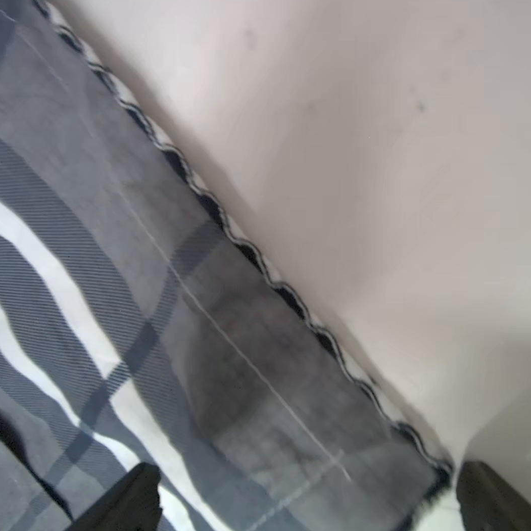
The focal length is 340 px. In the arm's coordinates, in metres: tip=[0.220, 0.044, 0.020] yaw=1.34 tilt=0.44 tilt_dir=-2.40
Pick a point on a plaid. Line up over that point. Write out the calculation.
Plaid: at (58, 333)
Spot straight below the gripper: (317, 459)
Offset right in the picture ≈ -0.098 m
Offset up in the picture ≈ 0.026 m
Picture right, in the arm's axes = (cos(yaw), sin(yaw)) = (cos(1.34), sin(1.34)) = (0.229, 0.973)
Picture up, in the arm's axes = (-sin(yaw), cos(yaw)) = (-0.973, 0.229)
Move = offset right * picture right + offset up * picture up = -0.098 * (0.229, 0.973) + 0.026 * (-0.973, 0.229) = (-0.048, -0.089) m
Goal = tip + move = (0.220, 0.044) + (-0.048, -0.089) = (0.172, -0.045) m
Distance to move = sqrt((-0.048)^2 + (-0.089)^2) = 0.101 m
Lined up before moving (within 0.02 m)? 0.101 >= 0.02, so no
